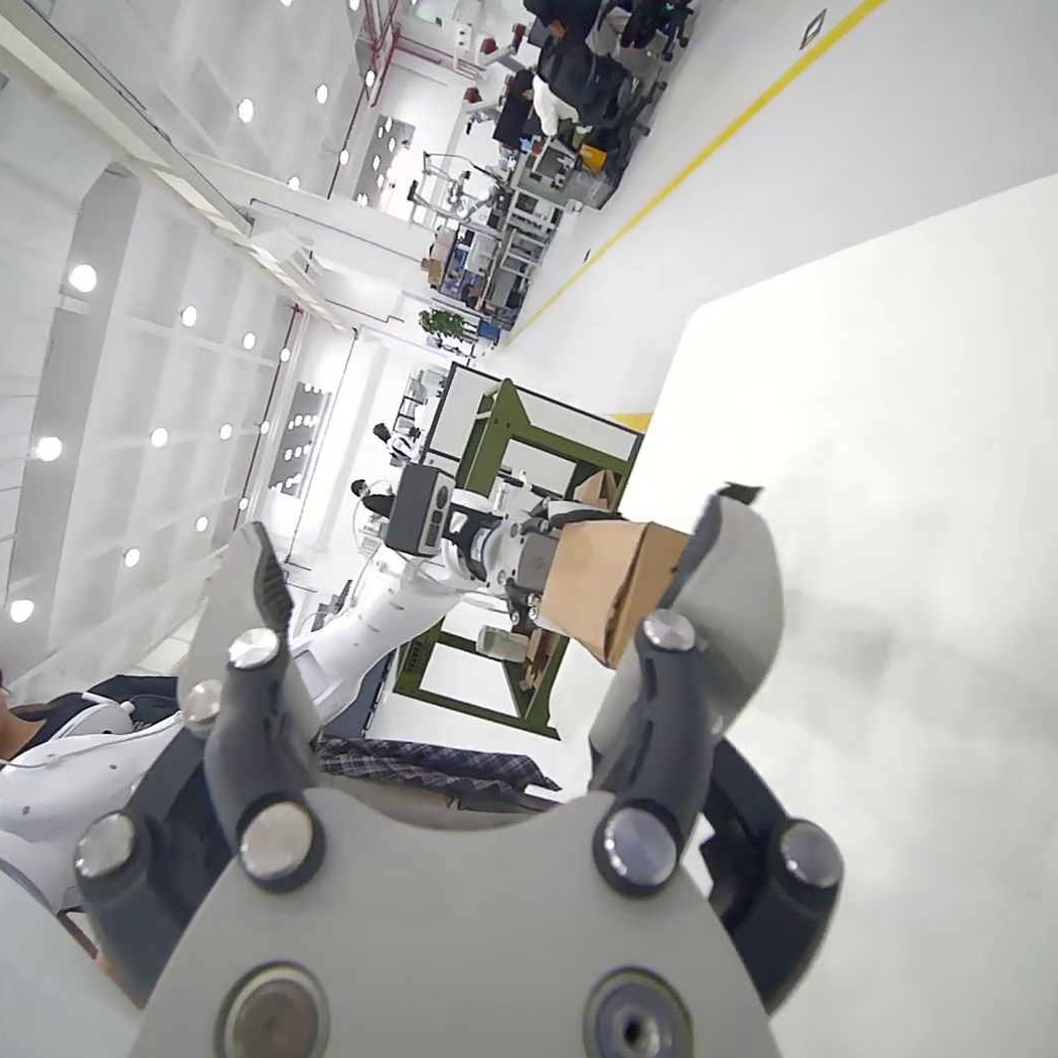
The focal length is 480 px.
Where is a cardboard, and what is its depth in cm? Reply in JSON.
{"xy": [612, 570], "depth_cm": 26.4}
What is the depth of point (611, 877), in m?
0.051
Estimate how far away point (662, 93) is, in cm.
255.6
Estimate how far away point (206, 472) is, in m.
5.235
